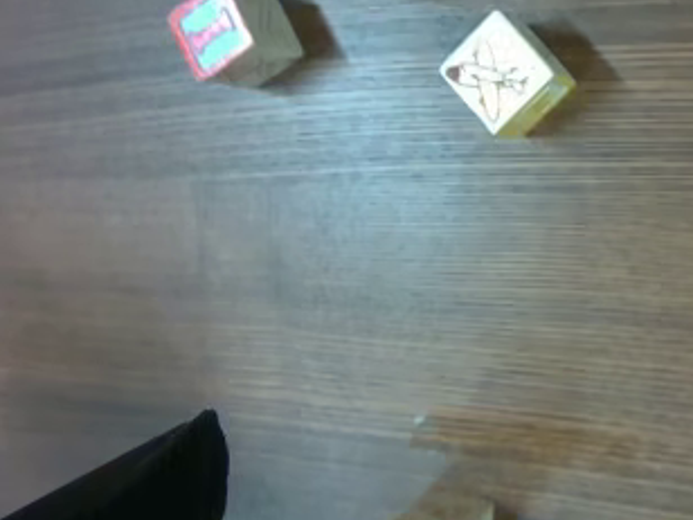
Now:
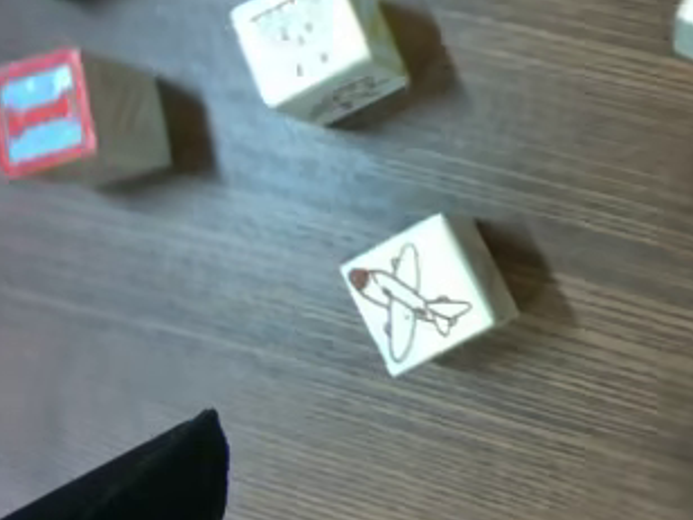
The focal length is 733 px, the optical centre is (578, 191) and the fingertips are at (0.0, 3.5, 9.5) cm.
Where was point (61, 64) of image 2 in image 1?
out of view
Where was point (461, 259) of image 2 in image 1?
[519, 37]
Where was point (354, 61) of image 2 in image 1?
out of view
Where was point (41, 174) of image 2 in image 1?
[223, 73]
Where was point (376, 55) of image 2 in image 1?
out of view
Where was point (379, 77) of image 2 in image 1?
out of view
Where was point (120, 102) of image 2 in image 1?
[259, 11]
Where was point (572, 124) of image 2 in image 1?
out of view
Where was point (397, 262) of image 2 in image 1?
[476, 53]
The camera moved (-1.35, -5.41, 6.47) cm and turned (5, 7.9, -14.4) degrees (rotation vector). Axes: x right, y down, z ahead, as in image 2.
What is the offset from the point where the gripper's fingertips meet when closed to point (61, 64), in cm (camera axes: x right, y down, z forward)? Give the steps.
In image 1: out of view, so can't triangulate
Depth ~ 19.4 cm
Right of the camera = (x - centre x) * depth / focal length = (61 - 578) * 19.4 / 733 = -13.7 cm
Down from the camera = (y - centre y) * depth / focal length = (64 - 191) * 19.4 / 733 = -3.4 cm
From the fingertips = (right, down, depth) - fingertips = (-13.7, -3.4, 19.4) - (0.0, 3.5, 9.5) = (-13.7, -6.9, 9.9) cm
Between the fingers? no
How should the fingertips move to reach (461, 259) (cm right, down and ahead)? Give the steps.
In image 1: (519, 37)
Lens distortion: small
Corrected for the turn = (519, 37) rotated by (-5, -7.9, 14.4) degrees = (451, 78)
Parallax in y = 78 - 259 = -181 px
Pixels from centre = 78 - 191 = -113 px
Depth = (focal length * move down - pixels from centre * move ahead) / parallax = (733 * (-5.41) - (-113) * 6.47) / (-181) = (-3965.53 - (-731.11)) / (-181) = -3234.42 / (-181) = 17.9 cm
Right of the camera = (x - centre x) * depth / focal length = (461 - 578) * 17.9 / 733 = -2.9 cm
Down from the camera = (y - centre y) * depth / focal length = (259 - 191) * 17.9 / 733 = 1.7 cm
From the fingertips = (right, down, depth) - fingertips = (-2.9, 1.7, 17.9) - (0.0, 3.5, 9.5) = (-2.9, -1.8, 8.4) cm
Between the fingers? no
